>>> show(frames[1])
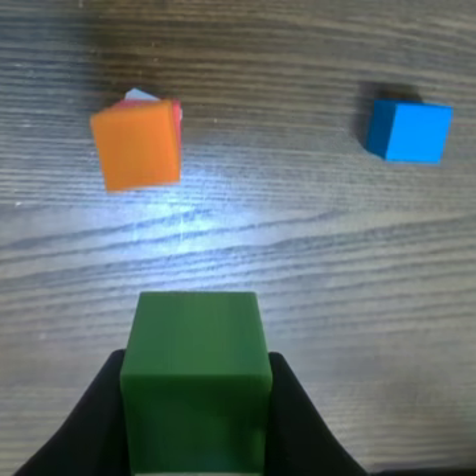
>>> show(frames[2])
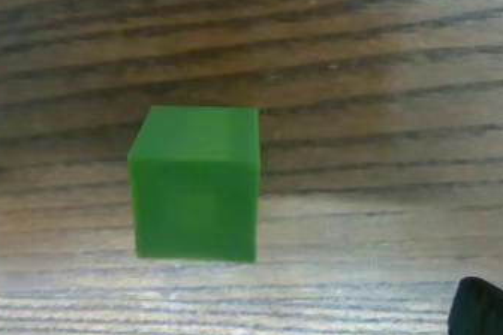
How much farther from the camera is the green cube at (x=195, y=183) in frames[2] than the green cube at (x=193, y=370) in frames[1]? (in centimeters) 2.4 cm
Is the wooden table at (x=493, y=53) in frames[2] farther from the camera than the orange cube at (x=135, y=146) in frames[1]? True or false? false
